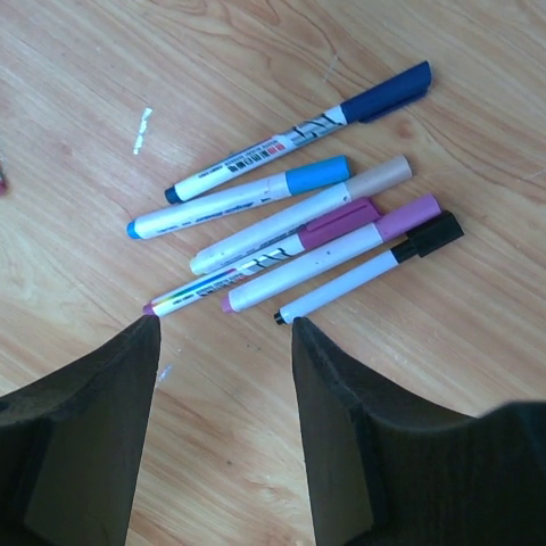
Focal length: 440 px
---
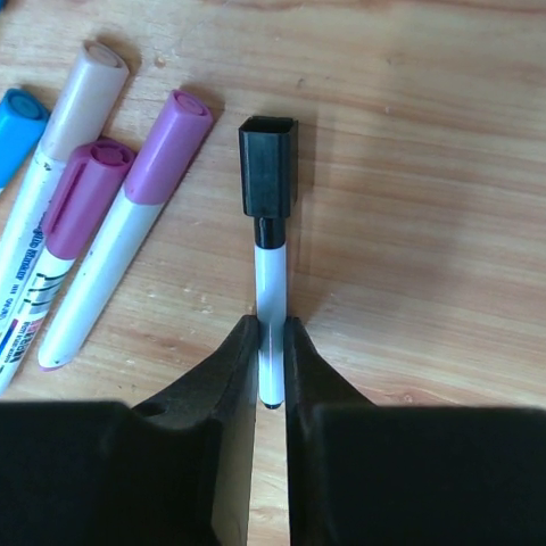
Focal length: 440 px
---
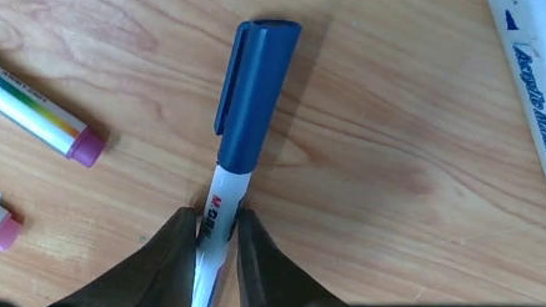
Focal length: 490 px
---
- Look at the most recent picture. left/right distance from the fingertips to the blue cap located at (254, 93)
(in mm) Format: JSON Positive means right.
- {"right_mm": 10}
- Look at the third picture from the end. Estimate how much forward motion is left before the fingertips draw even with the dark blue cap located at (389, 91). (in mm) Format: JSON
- {"estimate_mm": 113}
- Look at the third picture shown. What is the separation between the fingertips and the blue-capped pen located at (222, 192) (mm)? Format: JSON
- {"estimate_mm": 17}
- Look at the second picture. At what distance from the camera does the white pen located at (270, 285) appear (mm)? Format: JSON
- {"estimate_mm": 132}
